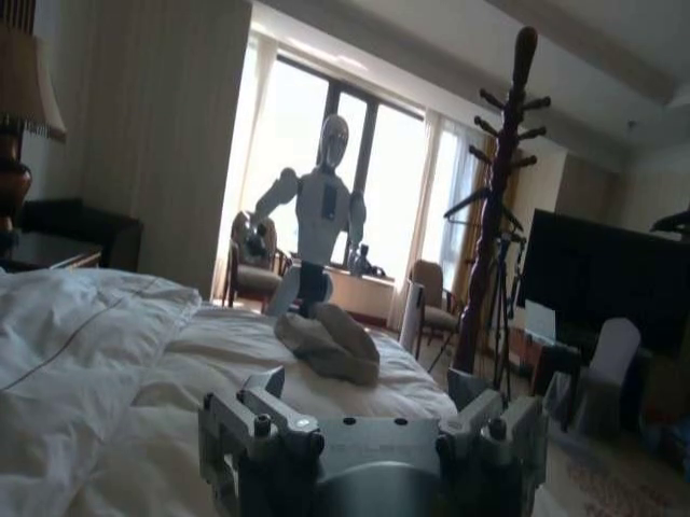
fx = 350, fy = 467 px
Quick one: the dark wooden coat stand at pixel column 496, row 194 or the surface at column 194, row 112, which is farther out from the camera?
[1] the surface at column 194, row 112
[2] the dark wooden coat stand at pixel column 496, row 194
1
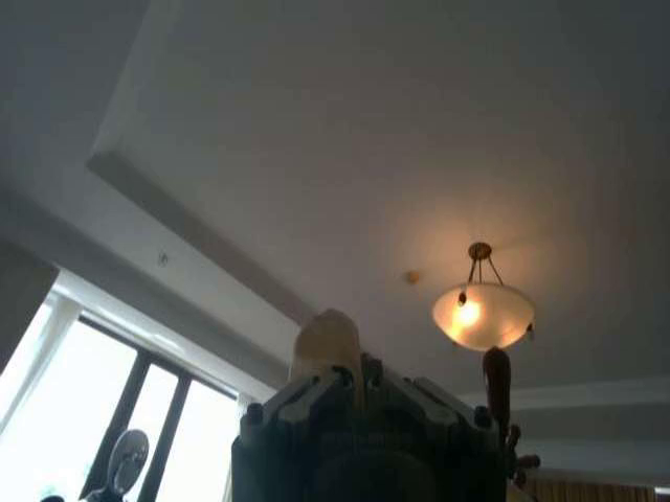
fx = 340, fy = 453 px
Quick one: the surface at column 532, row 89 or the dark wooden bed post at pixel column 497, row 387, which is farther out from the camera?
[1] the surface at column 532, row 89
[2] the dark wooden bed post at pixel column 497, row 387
1
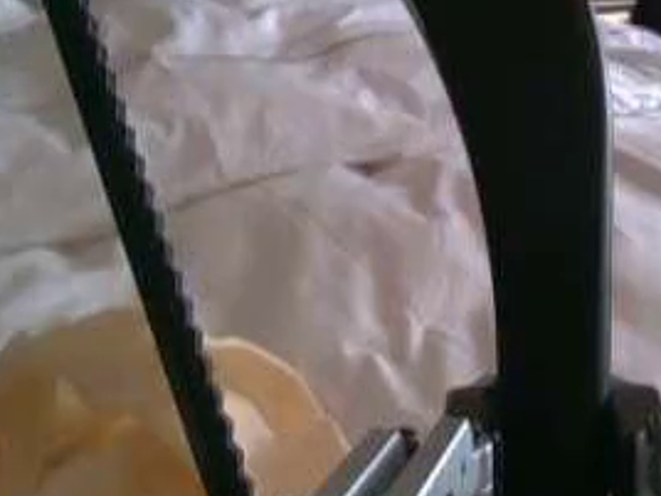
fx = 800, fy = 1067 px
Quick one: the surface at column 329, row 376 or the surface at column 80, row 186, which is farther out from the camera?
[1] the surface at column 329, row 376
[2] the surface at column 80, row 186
2
